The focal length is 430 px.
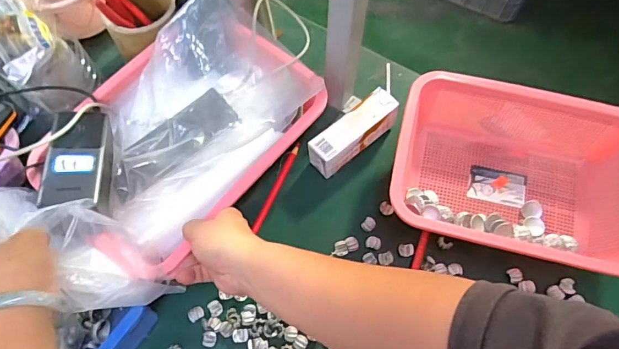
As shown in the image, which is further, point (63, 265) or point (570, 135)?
point (570, 135)

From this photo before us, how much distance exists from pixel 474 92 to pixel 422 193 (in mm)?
131

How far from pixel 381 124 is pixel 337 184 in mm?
91

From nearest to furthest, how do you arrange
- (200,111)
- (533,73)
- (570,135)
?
(200,111), (570,135), (533,73)

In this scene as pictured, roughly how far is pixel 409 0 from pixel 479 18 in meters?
0.245

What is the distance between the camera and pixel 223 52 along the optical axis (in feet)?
1.694

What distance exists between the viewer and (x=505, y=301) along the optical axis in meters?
0.259

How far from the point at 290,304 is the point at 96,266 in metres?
0.200

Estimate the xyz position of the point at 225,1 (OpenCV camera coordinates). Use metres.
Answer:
(-0.096, -0.195, 0.499)

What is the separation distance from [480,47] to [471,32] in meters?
0.070

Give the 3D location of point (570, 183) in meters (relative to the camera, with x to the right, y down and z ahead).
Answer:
(0.309, 0.011, 0.511)

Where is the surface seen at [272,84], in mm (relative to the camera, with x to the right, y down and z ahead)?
(-44, -104, 511)

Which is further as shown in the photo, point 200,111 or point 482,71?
point 482,71

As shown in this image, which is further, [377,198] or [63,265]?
[377,198]

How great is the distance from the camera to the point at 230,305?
0.466 meters

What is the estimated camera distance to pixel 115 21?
526 mm

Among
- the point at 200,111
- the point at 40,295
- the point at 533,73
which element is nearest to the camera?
the point at 40,295

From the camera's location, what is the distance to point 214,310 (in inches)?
18.37

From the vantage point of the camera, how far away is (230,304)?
0.465 meters

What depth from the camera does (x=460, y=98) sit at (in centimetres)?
51.1

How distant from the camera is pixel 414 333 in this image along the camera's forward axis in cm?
27.7

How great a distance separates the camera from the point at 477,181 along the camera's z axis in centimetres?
51.3

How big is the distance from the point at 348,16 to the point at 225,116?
15.8 cm
